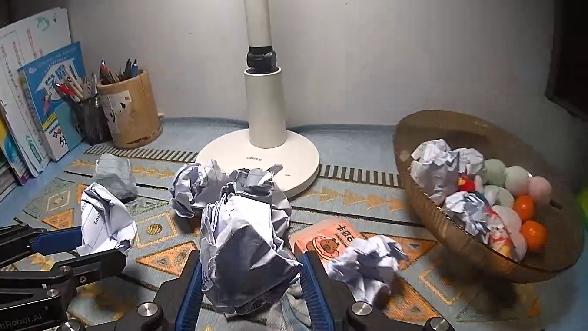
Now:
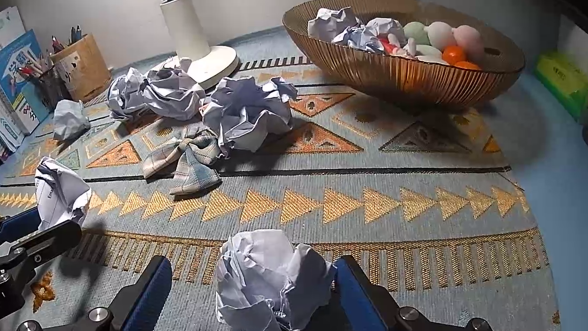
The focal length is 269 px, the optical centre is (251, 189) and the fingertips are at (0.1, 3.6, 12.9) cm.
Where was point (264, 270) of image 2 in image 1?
out of view
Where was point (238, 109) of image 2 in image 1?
[355, 279]
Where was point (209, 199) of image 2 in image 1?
out of view
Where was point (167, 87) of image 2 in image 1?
[256, 201]
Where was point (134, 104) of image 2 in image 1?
[204, 199]
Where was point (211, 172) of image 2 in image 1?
out of view
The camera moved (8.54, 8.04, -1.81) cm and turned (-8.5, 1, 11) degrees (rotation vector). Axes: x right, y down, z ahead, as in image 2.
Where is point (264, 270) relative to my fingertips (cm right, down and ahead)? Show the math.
In image 1: out of view, so can't triangulate
Depth ≈ 10.6 cm
Right of the camera = (x - centre x) * depth / focal length = (264 - 251) * 10.6 / 269 = 0.5 cm
Down from the camera = (y - centre y) * depth / focal length = (270 - 189) * 10.6 / 269 = 3.2 cm
Offset = (right, down, depth) - fingertips = (0.5, 3.2, 10.6) - (0.1, 3.6, 12.9) = (0.4, -0.4, -2.3) cm
Between the fingers? yes
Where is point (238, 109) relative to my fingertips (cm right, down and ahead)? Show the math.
In image 1: (355, 279)
Lens distortion: too large to triangulate
Depth ≈ 19.1 cm
Right of the camera = (x - centre x) * depth / focal length = (238 - 251) * 19.1 / 269 = -0.9 cm
Down from the camera = (y - centre y) * depth / focal length = (109 - 189) * 19.1 / 269 = -5.7 cm
Offset = (right, down, depth) - fingertips = (-0.9, -5.7, 19.1) - (0.1, 3.6, 12.9) = (-1.0, -9.3, 6.2) cm
Between the fingers? no
